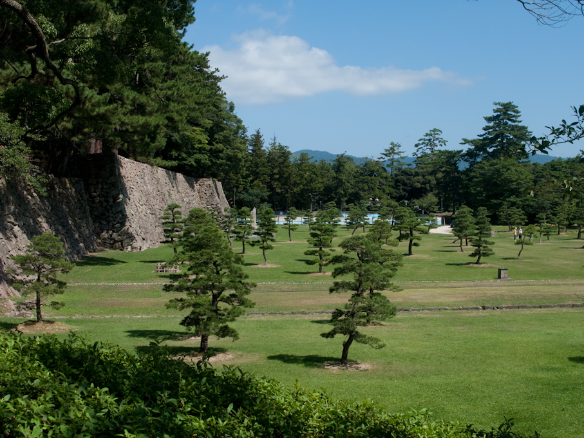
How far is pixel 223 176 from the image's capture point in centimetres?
5052

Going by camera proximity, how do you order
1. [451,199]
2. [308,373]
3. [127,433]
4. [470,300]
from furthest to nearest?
1. [451,199]
2. [470,300]
3. [308,373]
4. [127,433]

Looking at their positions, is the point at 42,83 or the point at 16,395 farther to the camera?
the point at 42,83

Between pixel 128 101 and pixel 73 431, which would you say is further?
pixel 128 101

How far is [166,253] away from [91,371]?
2457cm

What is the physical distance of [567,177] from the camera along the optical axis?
4.73 m

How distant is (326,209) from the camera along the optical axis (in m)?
70.8

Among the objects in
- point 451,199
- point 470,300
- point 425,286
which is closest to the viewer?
point 470,300

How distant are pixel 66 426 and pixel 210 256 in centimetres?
831

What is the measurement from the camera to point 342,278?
2548 cm

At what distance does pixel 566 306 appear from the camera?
1756cm

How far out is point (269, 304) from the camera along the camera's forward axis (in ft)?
57.4

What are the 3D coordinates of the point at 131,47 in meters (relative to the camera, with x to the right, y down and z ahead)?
(-3.95, -4.21, 12.52)

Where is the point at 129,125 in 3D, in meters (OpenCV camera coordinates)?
(-6.42, -3.69, 20.01)

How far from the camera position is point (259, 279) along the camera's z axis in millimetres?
23605

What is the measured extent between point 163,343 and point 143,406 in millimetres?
9302

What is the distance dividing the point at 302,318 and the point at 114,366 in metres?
11.9

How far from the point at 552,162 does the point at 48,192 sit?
5854cm

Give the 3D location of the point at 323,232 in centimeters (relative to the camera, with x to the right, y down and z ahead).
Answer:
(176, 74, 2818)

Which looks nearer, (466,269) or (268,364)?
(268,364)

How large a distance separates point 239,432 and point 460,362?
8605mm

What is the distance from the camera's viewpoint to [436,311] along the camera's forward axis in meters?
16.9

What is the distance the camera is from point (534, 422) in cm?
714
